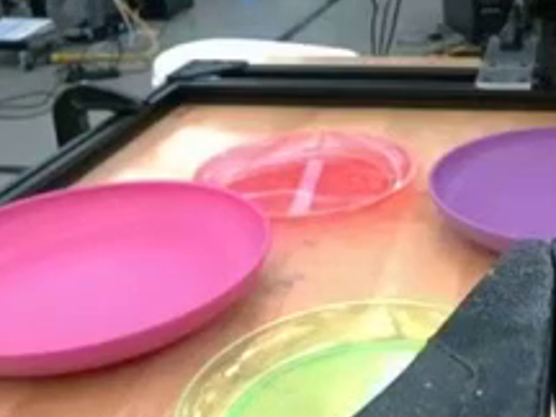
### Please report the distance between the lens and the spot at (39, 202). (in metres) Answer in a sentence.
From the viewpoint of this photo, the spot at (39, 202) is 0.568 m away.

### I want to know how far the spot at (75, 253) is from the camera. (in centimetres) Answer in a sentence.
The range from the camera to the spot at (75, 253) is 54.3 cm.

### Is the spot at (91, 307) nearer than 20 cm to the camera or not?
No

